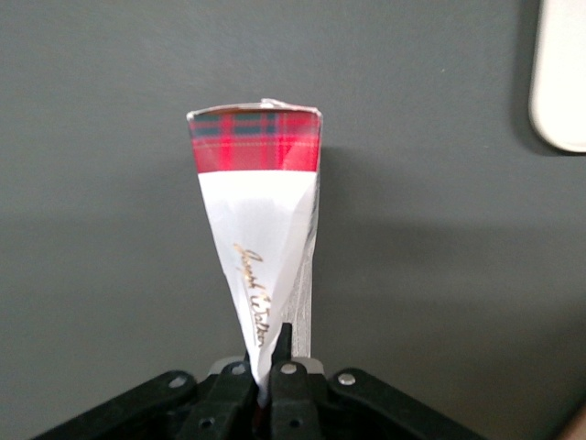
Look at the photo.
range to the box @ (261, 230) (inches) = 4.8
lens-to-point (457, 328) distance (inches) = 11.0
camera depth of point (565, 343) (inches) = 10.9
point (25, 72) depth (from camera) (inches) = 10.0
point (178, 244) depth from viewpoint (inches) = 10.9
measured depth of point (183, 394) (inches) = 4.1
